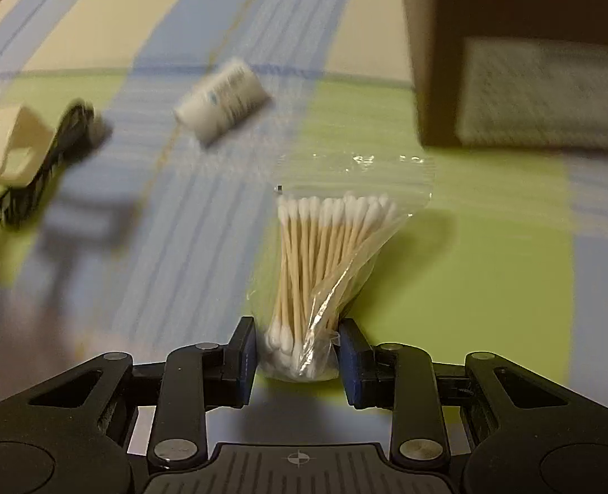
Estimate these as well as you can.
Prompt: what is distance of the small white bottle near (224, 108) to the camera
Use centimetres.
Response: The depth is 20.8 cm.

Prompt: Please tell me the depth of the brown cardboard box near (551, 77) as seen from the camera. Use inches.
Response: The camera is 5.5 in from the brown cardboard box near (551, 77).

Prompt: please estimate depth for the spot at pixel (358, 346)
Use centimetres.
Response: Close to 10.9 cm.

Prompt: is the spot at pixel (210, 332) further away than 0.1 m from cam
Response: Yes

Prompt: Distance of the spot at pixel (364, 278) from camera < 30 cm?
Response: Yes

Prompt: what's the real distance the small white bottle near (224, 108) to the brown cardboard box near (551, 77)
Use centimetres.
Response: Around 15.9 cm, point to point.

